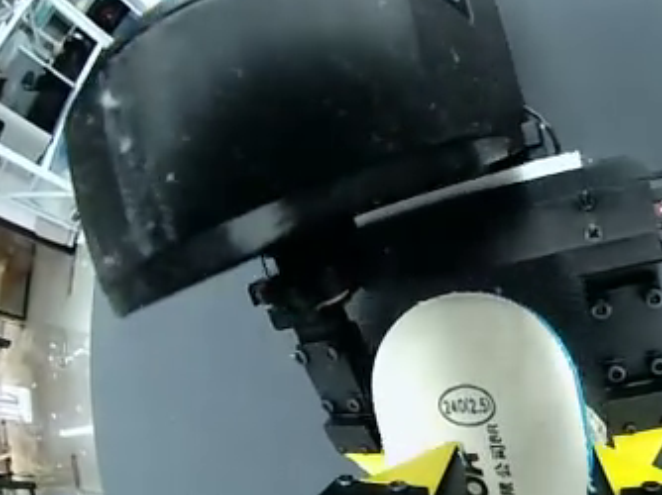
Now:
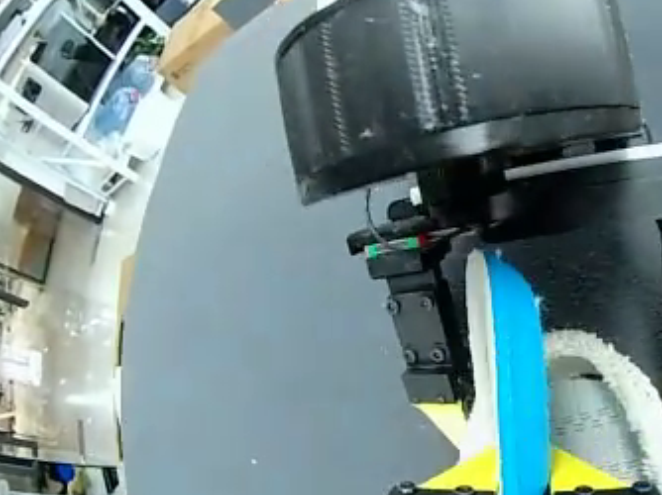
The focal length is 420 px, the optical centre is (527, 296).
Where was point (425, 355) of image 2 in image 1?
[343, 405]
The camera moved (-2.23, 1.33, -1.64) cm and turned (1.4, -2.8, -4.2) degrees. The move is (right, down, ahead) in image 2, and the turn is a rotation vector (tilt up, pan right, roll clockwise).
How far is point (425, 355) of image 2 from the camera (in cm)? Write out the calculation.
Match in image 1: (343, 405)
Lens distortion: too large to triangulate
Depth by eye ≈ 15.4 cm
